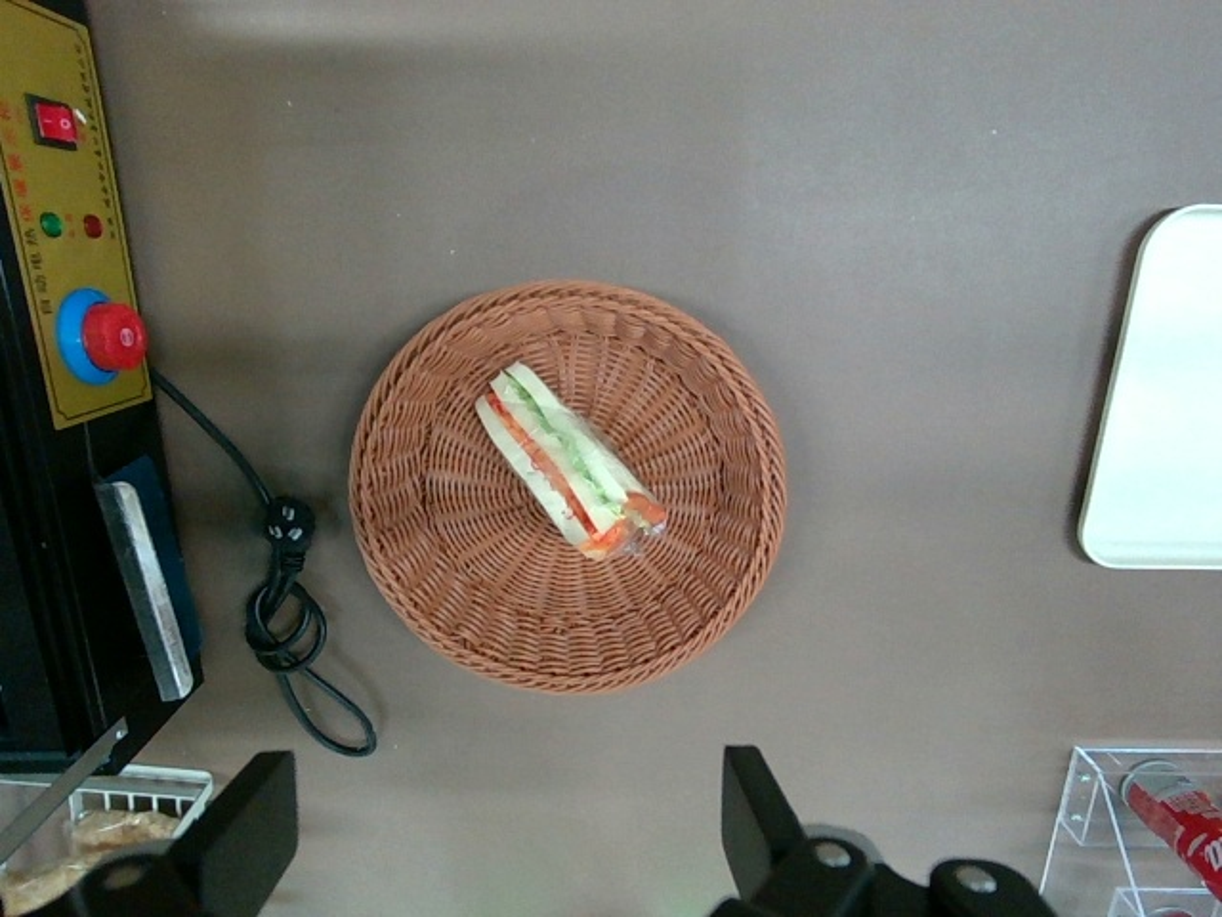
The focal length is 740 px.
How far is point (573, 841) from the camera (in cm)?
64.9
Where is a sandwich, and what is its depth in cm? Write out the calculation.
Pixel: (566, 459)
Opposite edges: (532, 494), (597, 437)
Apparent span = √((597 - 532)² + (494 - 437)²) = 86 px
True span ≈ 5.5 cm
Distance = focal length · true span / apparent span = 740 · 5.5 / 86 = 47.3 cm
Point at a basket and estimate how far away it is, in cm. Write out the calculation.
Pixel: (430, 574)
Opposite edges: (350, 487), (783, 487)
Apparent span = 783 - 350 = 433 px
True span ≈ 29.4 cm
Distance = focal length · true span / apparent span = 740 · 29.4 / 433 = 50.2 cm
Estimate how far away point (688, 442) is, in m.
0.536
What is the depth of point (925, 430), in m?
0.551
